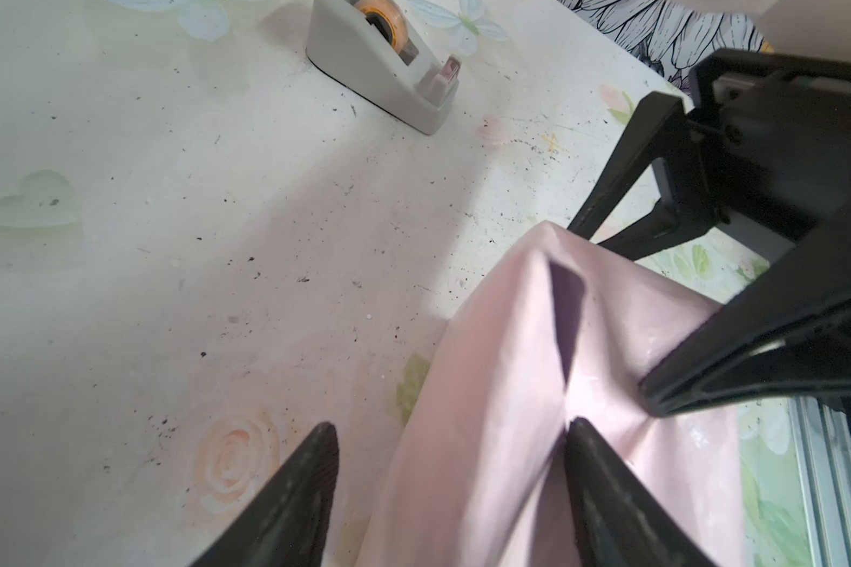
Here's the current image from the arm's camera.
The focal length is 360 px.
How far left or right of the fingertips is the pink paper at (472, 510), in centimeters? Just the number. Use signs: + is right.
0.5
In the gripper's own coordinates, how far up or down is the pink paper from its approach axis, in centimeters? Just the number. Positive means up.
-0.5
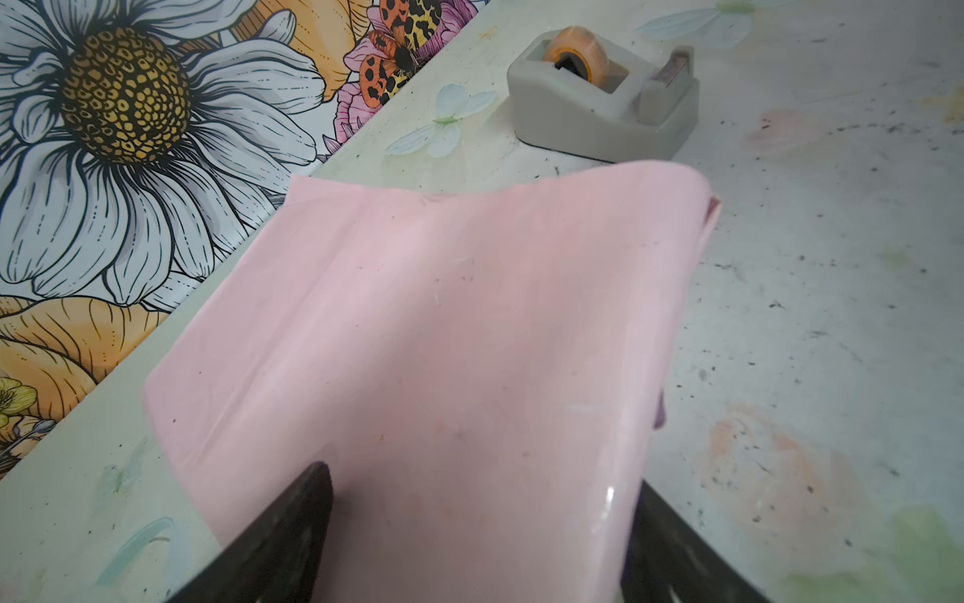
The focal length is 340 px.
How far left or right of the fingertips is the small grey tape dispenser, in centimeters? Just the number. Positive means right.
8.1
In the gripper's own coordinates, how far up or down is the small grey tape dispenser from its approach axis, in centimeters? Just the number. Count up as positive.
8.9
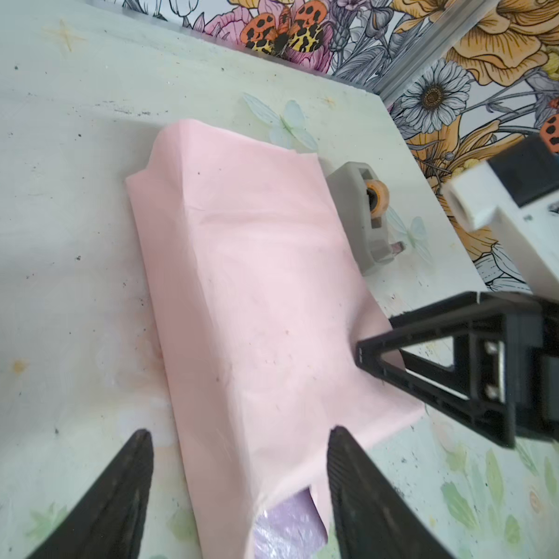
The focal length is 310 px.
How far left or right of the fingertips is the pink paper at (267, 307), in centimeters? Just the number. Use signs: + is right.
1.6
